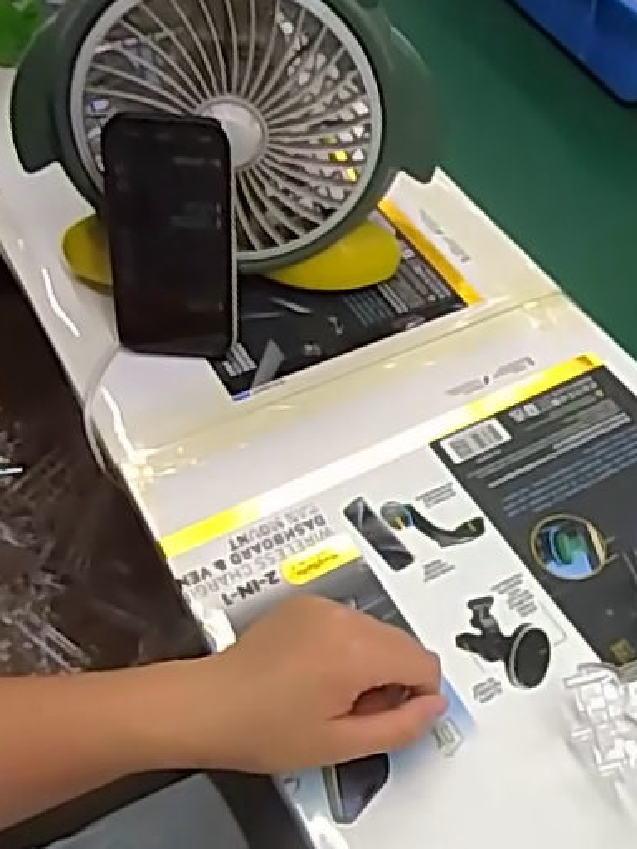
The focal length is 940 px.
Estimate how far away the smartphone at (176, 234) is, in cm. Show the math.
Edges: (162, 113), (174, 356)
True span across the view ≈ 15.0 cm
Span in pixels = √((174 − 162)² + (356 − 113)²) = 243 px
Depth = focal length × true span ÷ span in pixels = 940 × 15.0 ÷ 243 = 58.0 cm
